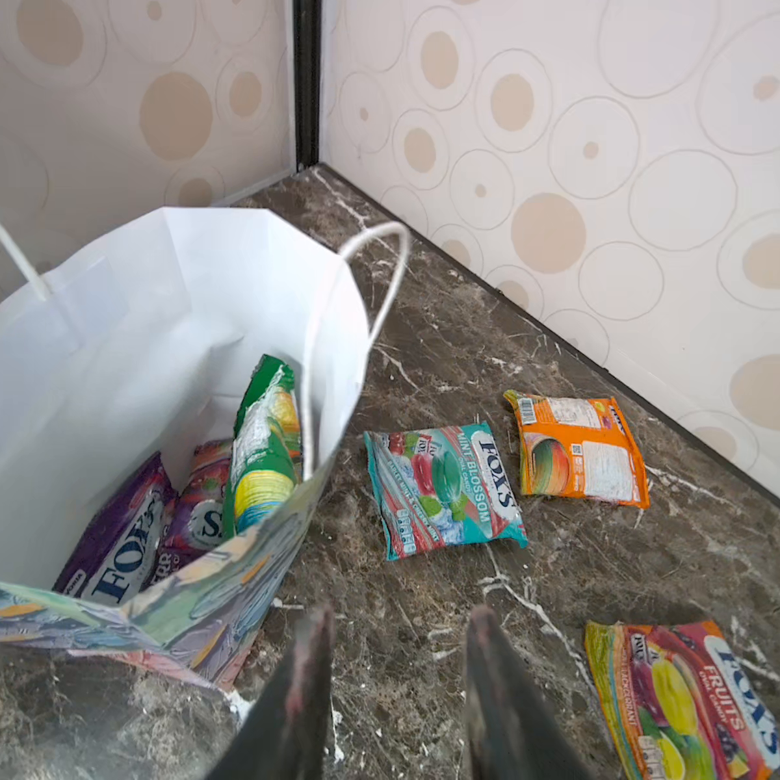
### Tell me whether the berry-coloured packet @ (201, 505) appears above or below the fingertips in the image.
Above.

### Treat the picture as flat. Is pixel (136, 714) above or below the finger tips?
Below.

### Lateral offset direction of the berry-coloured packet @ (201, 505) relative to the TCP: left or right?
Left.

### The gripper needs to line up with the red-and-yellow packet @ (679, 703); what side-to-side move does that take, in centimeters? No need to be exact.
24 centimeters to the right.

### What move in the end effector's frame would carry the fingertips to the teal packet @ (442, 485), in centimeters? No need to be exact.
5 centimeters to the right, 20 centimeters down, 29 centimeters forward.

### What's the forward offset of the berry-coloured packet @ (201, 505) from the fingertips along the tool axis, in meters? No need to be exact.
About 0.21 meters.

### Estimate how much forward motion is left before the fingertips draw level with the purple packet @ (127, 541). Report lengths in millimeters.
About 185 millimeters.

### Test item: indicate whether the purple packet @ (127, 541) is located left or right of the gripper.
Left.

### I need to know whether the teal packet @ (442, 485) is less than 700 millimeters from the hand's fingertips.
Yes.

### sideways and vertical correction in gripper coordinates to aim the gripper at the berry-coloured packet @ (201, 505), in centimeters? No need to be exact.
15 centimeters to the left, 15 centimeters down.

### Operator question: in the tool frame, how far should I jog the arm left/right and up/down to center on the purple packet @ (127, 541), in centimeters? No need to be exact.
20 centimeters to the left, 16 centimeters down.

